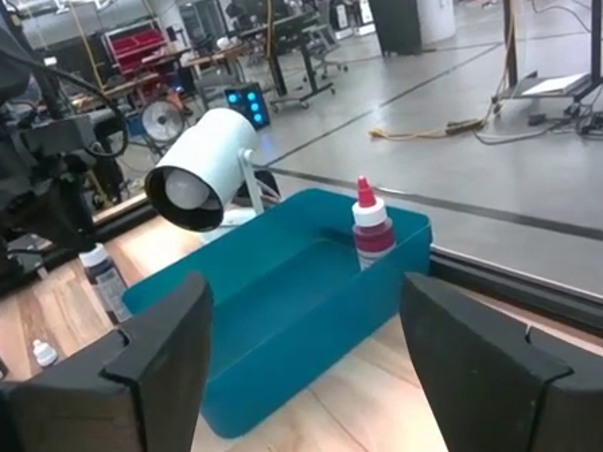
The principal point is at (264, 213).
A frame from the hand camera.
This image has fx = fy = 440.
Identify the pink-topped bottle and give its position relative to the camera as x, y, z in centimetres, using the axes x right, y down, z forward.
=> (9.2, 0.8, 37.2)
